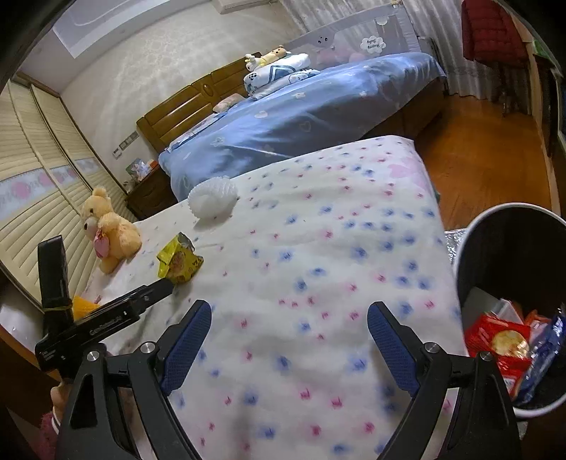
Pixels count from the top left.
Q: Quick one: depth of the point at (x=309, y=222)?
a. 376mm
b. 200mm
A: b. 200mm
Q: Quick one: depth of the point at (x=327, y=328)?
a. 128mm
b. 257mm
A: a. 128mm
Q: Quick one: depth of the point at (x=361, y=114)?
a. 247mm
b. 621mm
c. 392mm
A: b. 621mm
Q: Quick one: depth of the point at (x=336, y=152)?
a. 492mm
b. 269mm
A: b. 269mm
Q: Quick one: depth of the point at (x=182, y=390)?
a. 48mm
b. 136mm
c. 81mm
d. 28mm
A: b. 136mm
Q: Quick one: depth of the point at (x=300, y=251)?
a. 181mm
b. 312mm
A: a. 181mm
